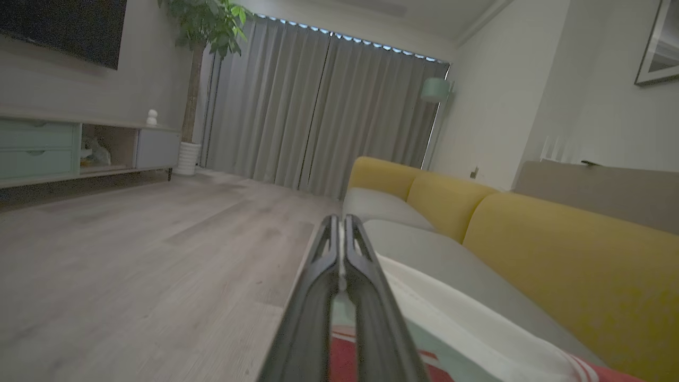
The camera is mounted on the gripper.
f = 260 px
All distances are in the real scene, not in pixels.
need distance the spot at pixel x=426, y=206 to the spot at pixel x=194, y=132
2.96 m
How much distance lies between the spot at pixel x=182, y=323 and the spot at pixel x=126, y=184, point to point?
1.80 m
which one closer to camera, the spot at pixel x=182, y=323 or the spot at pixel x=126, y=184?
The spot at pixel x=182, y=323
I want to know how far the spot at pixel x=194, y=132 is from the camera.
3.28 m
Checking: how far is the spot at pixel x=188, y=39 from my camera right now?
2.61 m
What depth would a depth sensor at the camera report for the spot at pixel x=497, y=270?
1.12 m
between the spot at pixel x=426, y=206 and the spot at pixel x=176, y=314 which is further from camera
The spot at pixel x=426, y=206
